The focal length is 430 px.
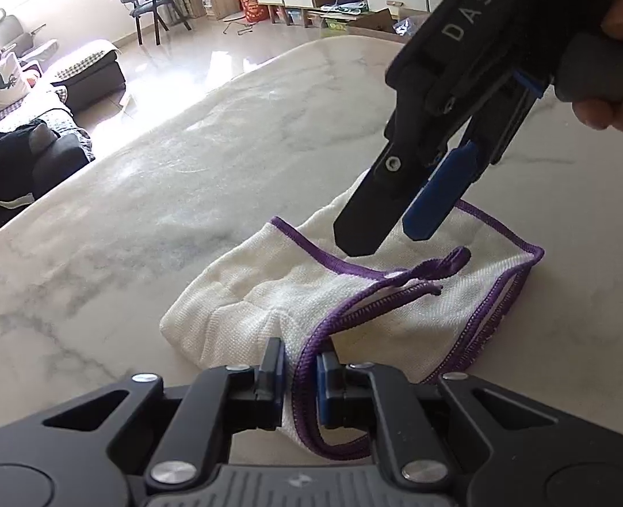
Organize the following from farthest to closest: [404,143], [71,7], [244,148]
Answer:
[71,7] → [244,148] → [404,143]

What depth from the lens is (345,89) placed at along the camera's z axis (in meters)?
0.43

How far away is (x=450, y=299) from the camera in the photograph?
0.22 metres

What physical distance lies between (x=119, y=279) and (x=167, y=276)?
43mm

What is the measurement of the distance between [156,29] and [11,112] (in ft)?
6.56

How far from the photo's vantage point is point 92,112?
2.71 meters

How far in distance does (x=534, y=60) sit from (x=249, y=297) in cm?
17.5

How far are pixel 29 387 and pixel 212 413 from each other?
0.24 m

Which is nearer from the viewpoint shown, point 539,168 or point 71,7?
point 539,168

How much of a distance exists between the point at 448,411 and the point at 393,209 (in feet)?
0.30

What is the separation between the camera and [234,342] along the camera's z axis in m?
0.20

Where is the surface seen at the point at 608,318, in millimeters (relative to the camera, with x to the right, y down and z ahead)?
(166, 37, 195)

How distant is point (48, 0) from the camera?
10.781 feet

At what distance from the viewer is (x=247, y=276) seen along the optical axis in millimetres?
235

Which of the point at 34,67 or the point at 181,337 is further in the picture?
the point at 34,67

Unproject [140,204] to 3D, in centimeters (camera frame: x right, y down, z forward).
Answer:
(-15.2, -4.3, 35.9)

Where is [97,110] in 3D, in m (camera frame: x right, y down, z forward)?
(-1.559, -1.036, 2.722)

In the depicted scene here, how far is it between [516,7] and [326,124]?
0.29 metres

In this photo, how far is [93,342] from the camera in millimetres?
259

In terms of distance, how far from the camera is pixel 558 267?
22.6 centimetres

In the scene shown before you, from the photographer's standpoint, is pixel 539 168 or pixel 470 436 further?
pixel 539 168

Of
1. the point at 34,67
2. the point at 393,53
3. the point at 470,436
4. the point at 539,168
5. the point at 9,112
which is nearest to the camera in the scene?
the point at 470,436

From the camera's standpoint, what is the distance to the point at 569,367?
0.18 m
